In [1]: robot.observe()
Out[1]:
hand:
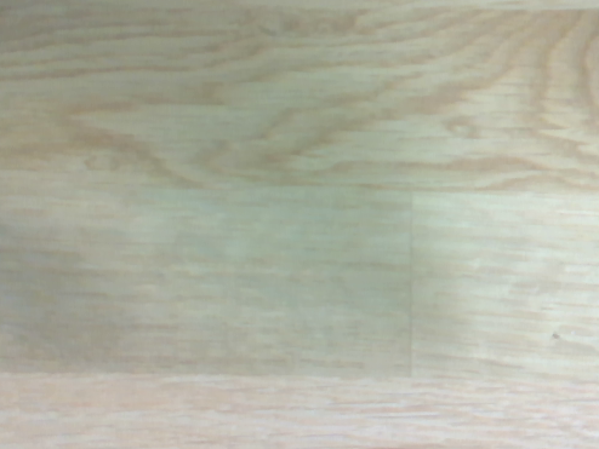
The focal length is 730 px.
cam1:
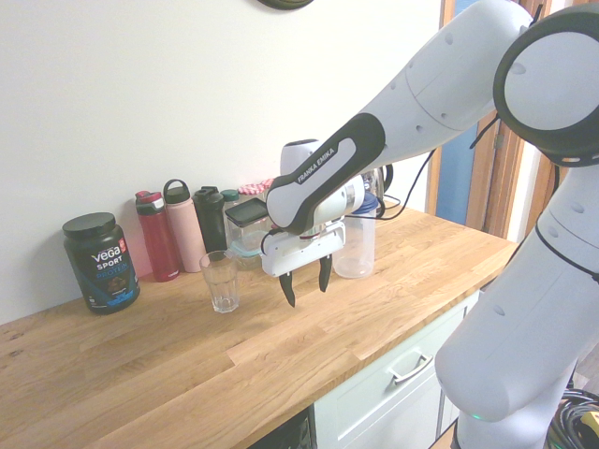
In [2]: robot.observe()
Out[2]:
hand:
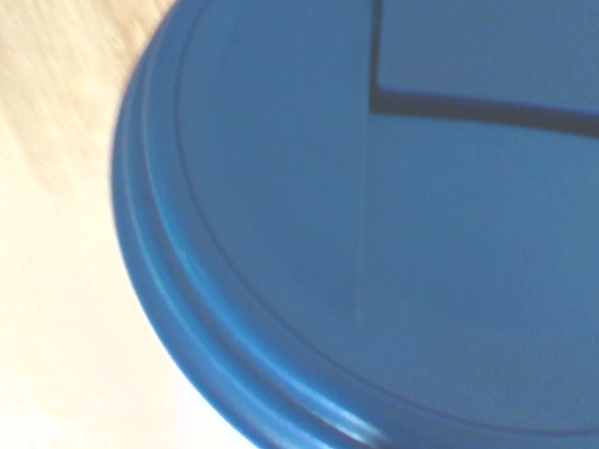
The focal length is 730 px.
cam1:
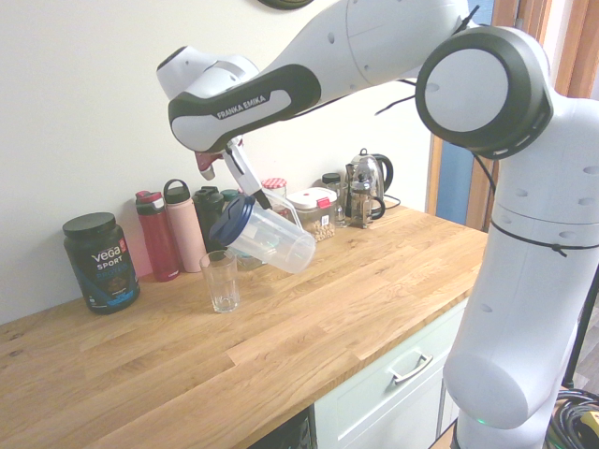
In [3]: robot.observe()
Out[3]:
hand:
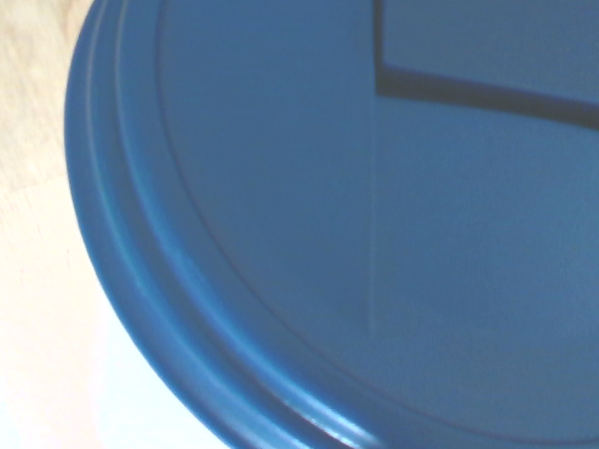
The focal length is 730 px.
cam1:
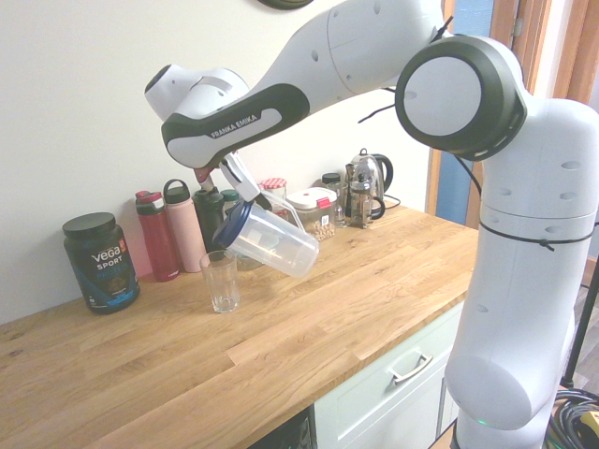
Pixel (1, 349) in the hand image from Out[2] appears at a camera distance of 0.38 m.
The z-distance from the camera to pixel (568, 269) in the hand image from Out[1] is 0.20 m.
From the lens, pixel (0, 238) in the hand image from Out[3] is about 0.36 m away.
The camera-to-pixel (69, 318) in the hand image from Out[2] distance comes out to 0.39 m.
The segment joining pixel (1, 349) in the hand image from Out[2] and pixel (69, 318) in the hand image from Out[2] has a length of 0.04 m.
